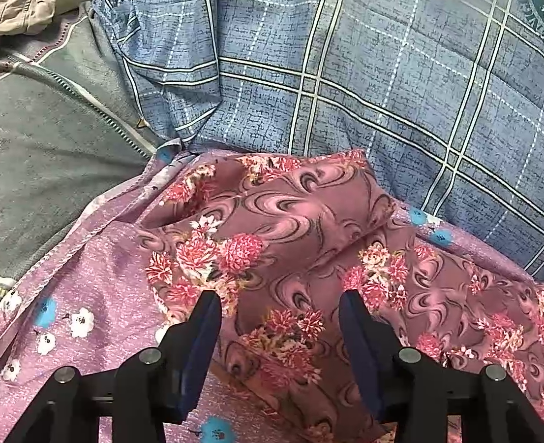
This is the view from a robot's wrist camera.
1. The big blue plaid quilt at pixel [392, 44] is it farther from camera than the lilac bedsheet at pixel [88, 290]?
yep
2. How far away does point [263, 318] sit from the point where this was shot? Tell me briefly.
16.1 centimeters or so.
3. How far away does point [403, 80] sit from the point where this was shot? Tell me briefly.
The camera is 22.3 centimeters from point [403, 80].
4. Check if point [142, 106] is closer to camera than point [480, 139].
nope
